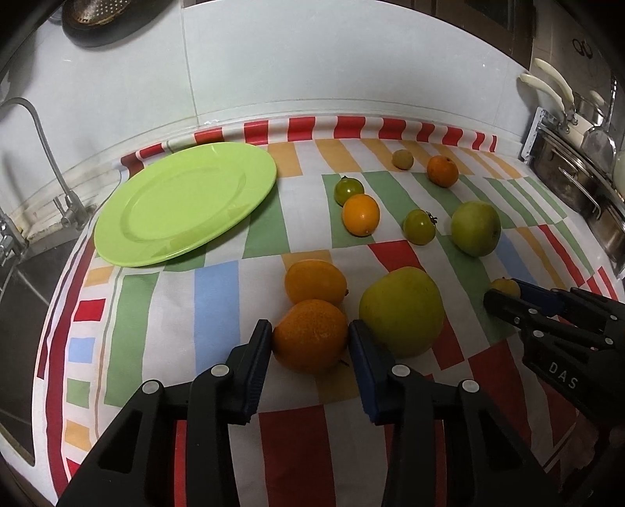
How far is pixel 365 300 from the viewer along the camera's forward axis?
12.3cm

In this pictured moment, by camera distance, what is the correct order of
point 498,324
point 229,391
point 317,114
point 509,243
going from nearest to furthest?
1. point 229,391
2. point 498,324
3. point 509,243
4. point 317,114

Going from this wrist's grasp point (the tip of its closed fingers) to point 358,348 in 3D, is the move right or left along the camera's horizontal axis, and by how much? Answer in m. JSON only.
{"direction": "right", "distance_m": 0.021}

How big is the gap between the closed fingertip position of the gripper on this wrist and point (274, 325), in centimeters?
2.7

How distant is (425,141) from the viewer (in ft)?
1.150

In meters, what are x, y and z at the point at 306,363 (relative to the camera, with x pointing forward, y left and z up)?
(0.105, 0.002, -0.046)

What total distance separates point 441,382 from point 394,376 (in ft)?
0.251

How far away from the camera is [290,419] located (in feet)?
0.361

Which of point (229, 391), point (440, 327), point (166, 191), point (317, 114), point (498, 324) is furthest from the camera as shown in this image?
point (317, 114)

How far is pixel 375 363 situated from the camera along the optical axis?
84mm

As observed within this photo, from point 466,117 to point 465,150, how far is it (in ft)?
0.254

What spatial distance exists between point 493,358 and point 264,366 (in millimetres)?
154

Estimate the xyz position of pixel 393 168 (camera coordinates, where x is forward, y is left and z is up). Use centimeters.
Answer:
(27.6, -10.7, 12.4)

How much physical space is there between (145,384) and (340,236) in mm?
171

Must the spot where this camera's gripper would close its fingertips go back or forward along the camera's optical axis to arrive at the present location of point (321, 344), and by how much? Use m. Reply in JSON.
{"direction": "back", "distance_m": 0.026}

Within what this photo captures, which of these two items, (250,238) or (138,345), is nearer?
(138,345)

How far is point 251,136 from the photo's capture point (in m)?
0.306

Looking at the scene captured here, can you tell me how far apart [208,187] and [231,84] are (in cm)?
17.1

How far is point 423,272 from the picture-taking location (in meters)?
0.120

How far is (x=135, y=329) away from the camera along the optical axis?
0.447 ft

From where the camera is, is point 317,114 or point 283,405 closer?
point 283,405

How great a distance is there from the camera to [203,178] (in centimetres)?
25.4

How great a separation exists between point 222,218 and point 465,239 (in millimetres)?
206

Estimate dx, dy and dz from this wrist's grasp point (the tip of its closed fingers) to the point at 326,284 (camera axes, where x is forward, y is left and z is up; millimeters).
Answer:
(6, -10, 24)

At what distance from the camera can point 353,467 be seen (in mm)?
91

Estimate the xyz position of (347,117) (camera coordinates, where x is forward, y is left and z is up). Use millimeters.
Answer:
(306, -57, 221)

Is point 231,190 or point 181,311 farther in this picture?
point 231,190
